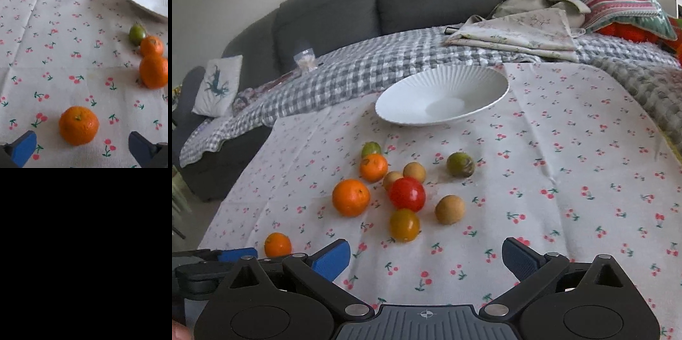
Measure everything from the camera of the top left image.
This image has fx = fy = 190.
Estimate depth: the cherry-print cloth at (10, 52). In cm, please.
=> Close to 25.0 centimeters.
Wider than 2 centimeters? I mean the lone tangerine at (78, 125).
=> Yes.
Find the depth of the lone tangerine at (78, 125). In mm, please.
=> Around 157 millimeters.
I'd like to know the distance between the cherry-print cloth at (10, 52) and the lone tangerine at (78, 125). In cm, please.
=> Just about 16.1 centimeters.
